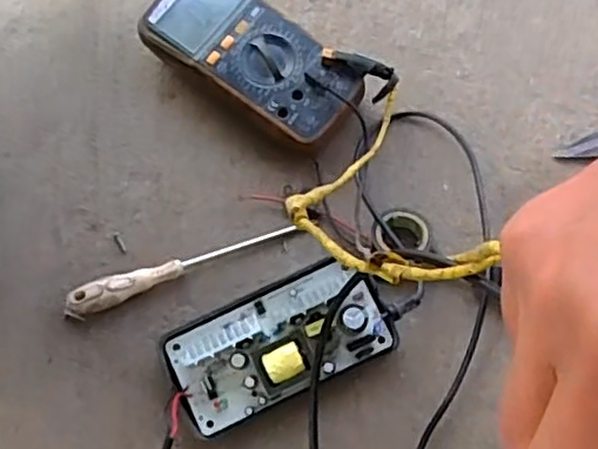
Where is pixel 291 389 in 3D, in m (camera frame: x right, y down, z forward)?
(-0.005, 0.123, 0.535)

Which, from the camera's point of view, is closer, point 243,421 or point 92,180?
point 243,421

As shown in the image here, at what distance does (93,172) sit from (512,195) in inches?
13.89

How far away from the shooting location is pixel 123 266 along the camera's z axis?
584 mm

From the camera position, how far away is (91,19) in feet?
2.143

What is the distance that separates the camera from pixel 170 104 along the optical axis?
2.065 ft

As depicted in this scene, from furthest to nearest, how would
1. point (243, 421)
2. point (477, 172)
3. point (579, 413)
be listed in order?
point (477, 172) → point (243, 421) → point (579, 413)

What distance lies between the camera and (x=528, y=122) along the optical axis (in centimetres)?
61.0

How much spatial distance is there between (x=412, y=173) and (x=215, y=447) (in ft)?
0.885

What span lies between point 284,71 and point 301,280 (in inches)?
6.74

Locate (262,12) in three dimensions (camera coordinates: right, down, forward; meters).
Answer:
(-0.030, -0.174, 0.594)

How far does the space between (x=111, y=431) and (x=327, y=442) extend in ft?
0.537

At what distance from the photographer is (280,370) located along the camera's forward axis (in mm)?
519

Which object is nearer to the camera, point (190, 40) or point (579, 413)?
point (579, 413)

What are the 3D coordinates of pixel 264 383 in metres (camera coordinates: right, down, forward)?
(-0.025, 0.118, 0.532)

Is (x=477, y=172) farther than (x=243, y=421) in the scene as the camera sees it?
Yes

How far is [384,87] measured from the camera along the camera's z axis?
587 mm

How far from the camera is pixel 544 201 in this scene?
0.178 meters

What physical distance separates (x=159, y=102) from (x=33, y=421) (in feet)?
0.918

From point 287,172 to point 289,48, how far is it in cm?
10.1

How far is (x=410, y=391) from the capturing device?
556mm

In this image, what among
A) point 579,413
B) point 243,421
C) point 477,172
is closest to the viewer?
point 579,413

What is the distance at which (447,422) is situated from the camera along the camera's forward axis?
54.1cm
